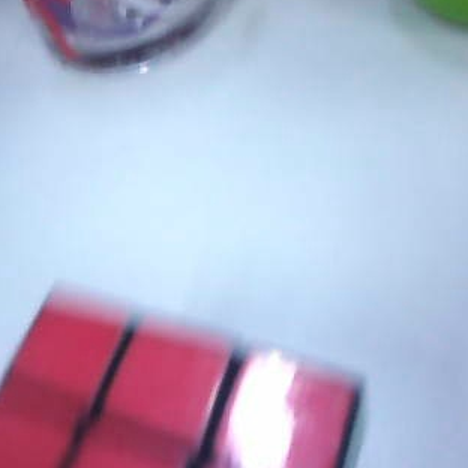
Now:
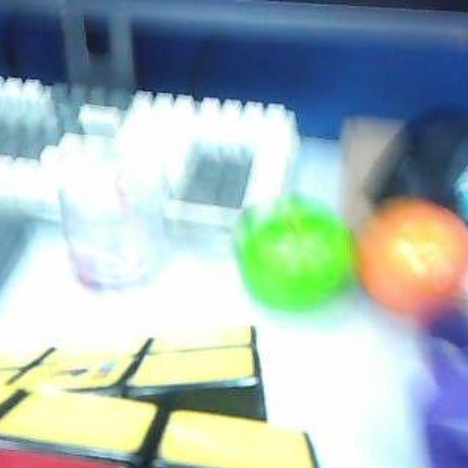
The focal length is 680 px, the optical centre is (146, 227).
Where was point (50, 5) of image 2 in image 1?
out of view
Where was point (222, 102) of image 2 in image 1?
out of view
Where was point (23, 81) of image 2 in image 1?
out of view
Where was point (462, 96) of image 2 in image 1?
out of view
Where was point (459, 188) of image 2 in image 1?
out of view
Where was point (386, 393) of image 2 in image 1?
out of view
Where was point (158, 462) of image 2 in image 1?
moved
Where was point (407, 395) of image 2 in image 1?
out of view
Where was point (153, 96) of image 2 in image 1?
out of view
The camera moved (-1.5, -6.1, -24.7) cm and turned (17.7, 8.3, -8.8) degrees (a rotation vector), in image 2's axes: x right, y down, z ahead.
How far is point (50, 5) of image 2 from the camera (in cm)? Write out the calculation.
Same point in image 1: out of view, so can't triangulate
Depth by eye ~ 50.0 cm
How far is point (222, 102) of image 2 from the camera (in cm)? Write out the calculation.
Same point in image 1: out of view, so can't triangulate
Depth by eye ~ 64.5 cm
